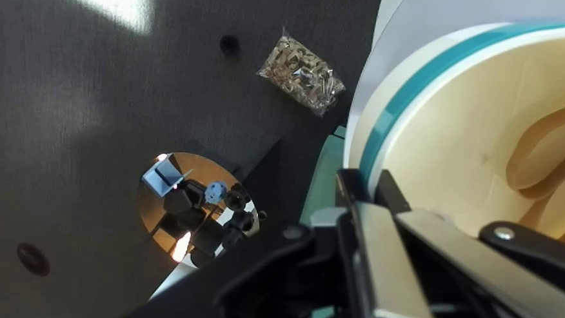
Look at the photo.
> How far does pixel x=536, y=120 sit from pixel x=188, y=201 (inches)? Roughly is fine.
55 inches
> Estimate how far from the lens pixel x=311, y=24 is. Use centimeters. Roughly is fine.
152 centimeters
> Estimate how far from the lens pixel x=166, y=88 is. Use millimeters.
1834 millimeters
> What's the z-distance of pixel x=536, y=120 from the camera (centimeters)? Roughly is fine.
19 centimeters
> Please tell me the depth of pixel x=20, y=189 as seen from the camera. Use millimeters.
2438 millimeters
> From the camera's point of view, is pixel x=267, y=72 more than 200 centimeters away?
no
